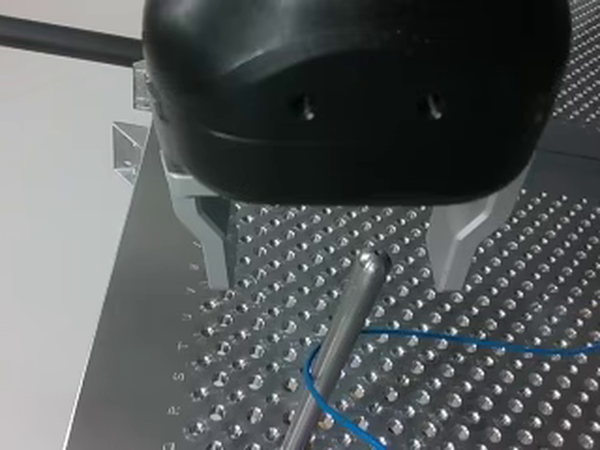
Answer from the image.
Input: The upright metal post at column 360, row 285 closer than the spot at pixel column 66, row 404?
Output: Yep
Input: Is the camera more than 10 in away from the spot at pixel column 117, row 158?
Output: Yep
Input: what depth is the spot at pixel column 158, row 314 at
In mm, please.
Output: About 340 mm
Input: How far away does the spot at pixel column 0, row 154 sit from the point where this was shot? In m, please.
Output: About 0.428 m
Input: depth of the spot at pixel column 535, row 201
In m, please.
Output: About 0.500 m
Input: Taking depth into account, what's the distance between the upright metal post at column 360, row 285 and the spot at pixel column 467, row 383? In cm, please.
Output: About 19.6 cm
